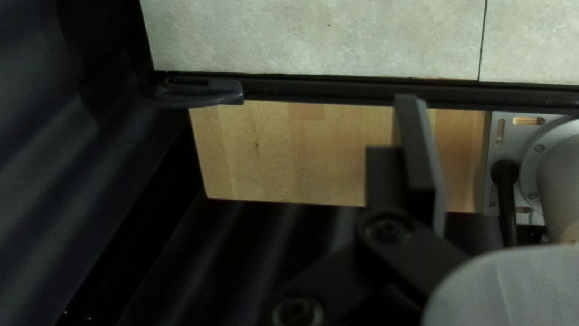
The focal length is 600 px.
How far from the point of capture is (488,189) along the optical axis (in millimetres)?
574

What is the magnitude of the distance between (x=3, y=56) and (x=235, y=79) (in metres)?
0.237

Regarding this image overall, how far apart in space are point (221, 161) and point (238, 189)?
0.123 ft

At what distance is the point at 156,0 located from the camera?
53.3cm

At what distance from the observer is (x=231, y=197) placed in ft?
2.157

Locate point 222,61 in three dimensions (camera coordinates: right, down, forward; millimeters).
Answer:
(-61, -94, 556)

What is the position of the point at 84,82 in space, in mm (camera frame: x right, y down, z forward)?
(-255, -101, 763)

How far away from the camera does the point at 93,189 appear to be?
843mm

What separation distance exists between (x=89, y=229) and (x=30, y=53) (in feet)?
0.973

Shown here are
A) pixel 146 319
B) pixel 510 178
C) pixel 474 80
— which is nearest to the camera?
pixel 474 80

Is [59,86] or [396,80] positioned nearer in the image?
[396,80]

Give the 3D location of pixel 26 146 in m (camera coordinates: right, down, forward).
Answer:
(-0.287, -0.019, 0.679)

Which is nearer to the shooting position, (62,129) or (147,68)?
(147,68)

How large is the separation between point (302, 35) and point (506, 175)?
0.232 meters

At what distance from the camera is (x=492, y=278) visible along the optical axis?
0.250 feet

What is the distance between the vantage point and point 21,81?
64.1 cm

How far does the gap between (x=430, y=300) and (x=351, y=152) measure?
51.4 cm

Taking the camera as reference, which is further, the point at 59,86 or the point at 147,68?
the point at 59,86

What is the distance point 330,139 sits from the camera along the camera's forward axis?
0.587 m

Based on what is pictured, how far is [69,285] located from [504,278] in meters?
0.841

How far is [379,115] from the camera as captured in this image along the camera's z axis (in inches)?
21.99

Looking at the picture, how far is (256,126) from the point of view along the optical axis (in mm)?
598

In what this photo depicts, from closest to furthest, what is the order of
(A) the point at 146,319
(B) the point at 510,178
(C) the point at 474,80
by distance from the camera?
1. (C) the point at 474,80
2. (B) the point at 510,178
3. (A) the point at 146,319
